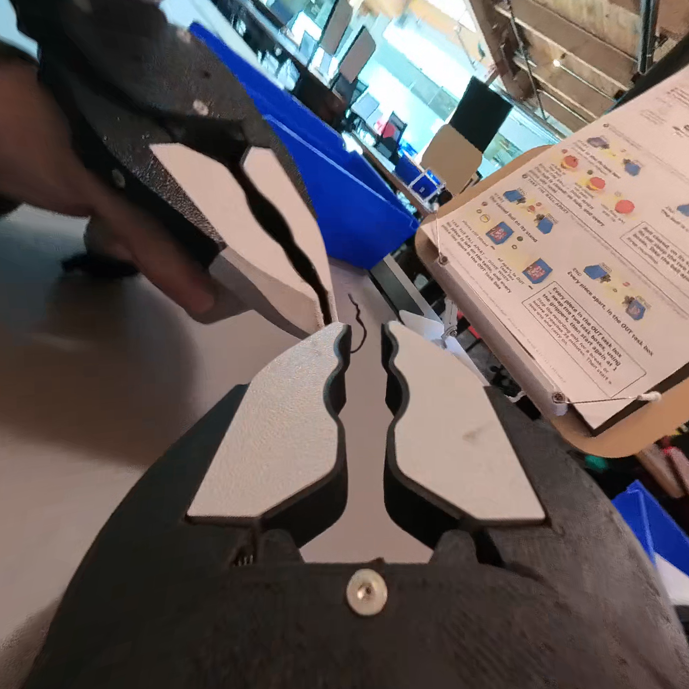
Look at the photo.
Question: Which of the board seen at (x=604, y=269) or point (x=230, y=82) is the shorter distance from the camera? Answer in a sentence.
Answer: Point (x=230, y=82) sits closer.

Question: How much more remote from the camera is point (x=592, y=459) than point (x=588, y=421) (cm)? Tell me briefly.
Answer: Looks like 138.6 cm.

Question: What is the distance between the camera and point (x=21, y=182) (cm)? Tell me briefly.
Answer: Close to 14.6 cm.

Question: Which is nearest the camera out of point (x=140, y=430) and point (x=294, y=311)? Tell me briefly.
Answer: Going with point (x=294, y=311).

